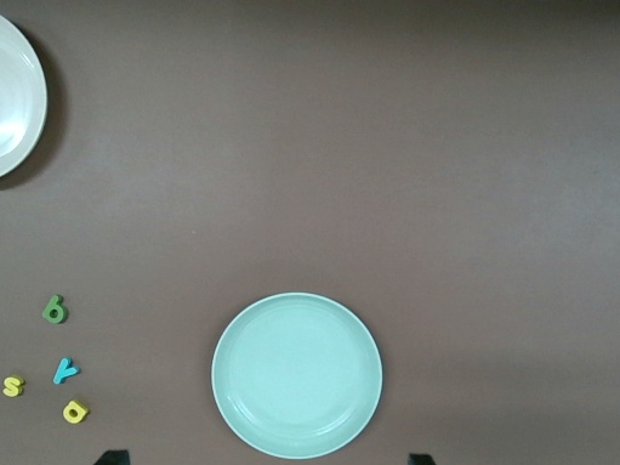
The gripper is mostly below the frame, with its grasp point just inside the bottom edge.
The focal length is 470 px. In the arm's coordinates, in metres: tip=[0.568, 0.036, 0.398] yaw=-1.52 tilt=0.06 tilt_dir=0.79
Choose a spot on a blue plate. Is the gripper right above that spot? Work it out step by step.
Blue plate: pixel (296, 364)
Going straight down, the gripper lands at: (305, 319)
Error right in the image ~ -0.011 m
Error up in the image ~ -0.055 m
Image right, in the arm's axes = (cos(yaw), sin(yaw)) = (cos(-1.52), sin(-1.52)) = (0.051, -0.999)
Image up, in the arm's axes = (-sin(yaw), cos(yaw)) = (0.999, 0.051)
Move = error right * image right + error up * image up = -0.011 * (0.051, -0.999) + (-0.055) * (0.999, 0.051) = (-0.056, 0.008) m
New position = tip + move = (0.568, 0.036) + (-0.056, 0.008) = (0.512, 0.044) m
Length of the move = sqrt((-0.056)**2 + 0.008**2) = 0.057 m
Lined up (within 0.02 m)? 0.057 >= 0.02, so no
